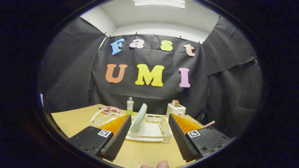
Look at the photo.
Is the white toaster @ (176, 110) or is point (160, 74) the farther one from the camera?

point (160, 74)

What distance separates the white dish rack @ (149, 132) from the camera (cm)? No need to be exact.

39

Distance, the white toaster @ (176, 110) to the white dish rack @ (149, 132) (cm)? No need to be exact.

30

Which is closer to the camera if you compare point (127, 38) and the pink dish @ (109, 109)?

pink dish @ (109, 109)

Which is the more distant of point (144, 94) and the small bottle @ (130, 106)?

point (144, 94)

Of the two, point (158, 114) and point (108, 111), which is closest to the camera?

point (108, 111)

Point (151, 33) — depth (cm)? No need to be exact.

102

